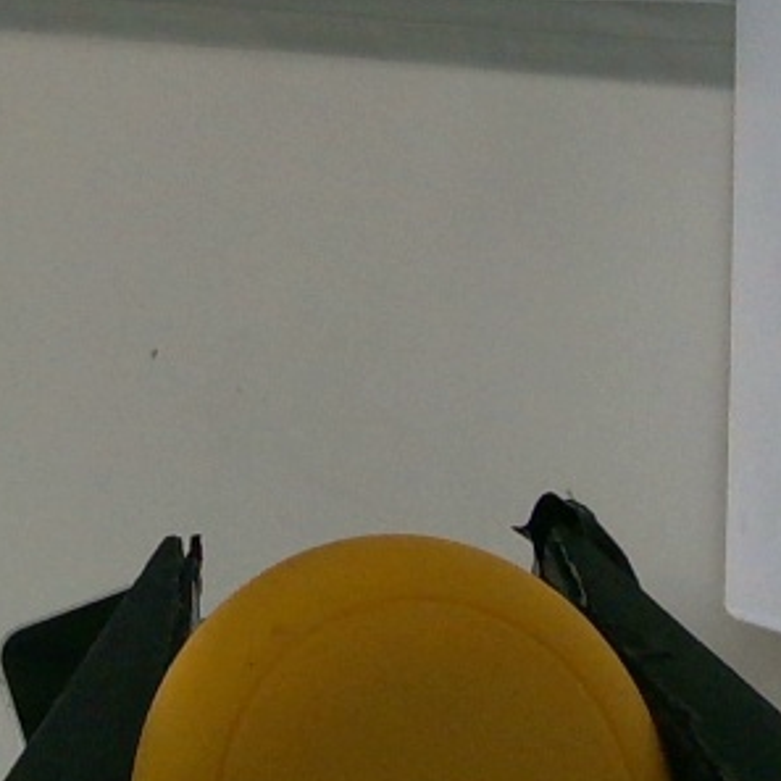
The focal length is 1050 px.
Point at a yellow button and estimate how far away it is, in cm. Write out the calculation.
Position in the image: (393, 740)
Opposite edges: (143, 736), (656, 736)
Size in the image = 656 - 143 = 513 px
Real size ~ 3.6 cm
Distance from the camera = focal length * real size / size in the image = 1050 * 3.6 / 513 = 7.4 cm
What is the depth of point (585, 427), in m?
0.77
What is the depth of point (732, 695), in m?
0.07
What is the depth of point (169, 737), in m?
0.07
